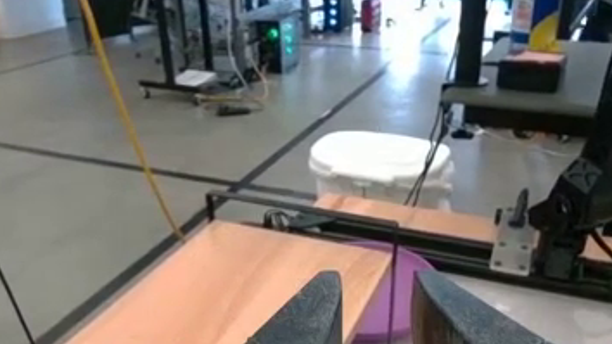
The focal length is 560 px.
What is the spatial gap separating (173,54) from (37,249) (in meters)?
2.77

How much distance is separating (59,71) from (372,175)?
456.6 cm

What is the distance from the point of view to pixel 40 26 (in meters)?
6.49

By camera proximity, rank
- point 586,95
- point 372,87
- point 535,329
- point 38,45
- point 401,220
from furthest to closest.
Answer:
point 38,45
point 372,87
point 586,95
point 401,220
point 535,329

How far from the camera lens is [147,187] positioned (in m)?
3.04

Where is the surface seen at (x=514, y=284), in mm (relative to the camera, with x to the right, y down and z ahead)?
(278, 150, 726)

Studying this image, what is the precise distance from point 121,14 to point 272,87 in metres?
1.57

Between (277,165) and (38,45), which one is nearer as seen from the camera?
(277,165)

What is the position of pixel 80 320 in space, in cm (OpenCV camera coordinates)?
(-81.1, 53.6, 200.8)

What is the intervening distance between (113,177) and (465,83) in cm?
249.1

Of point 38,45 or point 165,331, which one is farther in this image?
point 38,45

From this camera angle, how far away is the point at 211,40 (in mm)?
4793

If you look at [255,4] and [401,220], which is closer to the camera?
[401,220]

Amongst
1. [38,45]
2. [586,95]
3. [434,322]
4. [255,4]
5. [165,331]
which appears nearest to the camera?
[434,322]

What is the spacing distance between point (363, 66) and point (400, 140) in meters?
3.46

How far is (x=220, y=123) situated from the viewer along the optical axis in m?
3.94

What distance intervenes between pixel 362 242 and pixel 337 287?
27.63 inches

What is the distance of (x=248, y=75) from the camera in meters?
4.86

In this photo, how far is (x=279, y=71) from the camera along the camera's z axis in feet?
16.90

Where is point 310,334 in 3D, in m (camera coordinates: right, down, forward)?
(0.001, 0.023, 0.076)

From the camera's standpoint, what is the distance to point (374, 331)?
0.62 metres

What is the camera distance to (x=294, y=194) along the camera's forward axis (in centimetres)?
289.1

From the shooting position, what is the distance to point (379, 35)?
6.12 meters
